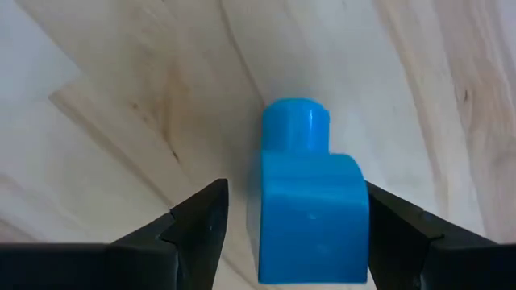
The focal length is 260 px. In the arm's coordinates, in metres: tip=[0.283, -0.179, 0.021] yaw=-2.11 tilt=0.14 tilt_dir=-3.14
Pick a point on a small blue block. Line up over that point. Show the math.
Small blue block: pixel (310, 193)
Spot straight below the gripper: (287, 191)
Gap right in the image ≈ 0.001 m
Gap up in the image ≈ 0.020 m
Image right, in the arm's axes = (cos(yaw), sin(yaw)) = (cos(-2.11), sin(-2.11)) = (-0.513, -0.858)
Image up, in the arm's axes = (-sin(yaw), cos(yaw)) = (0.858, -0.513)
Move = gap right × image right + gap up × image up = 0.001 × (-0.513, -0.858) + 0.020 × (0.858, -0.513) = (0.017, -0.011) m
New position = tip + move = (0.283, -0.179) + (0.017, -0.011) = (0.300, -0.190) m
Length of the move = √(0.017² + (-0.011)²) = 0.02025 m
Already lined up (within 0.02 m)? 0.02025 ≥ 0.02, so no
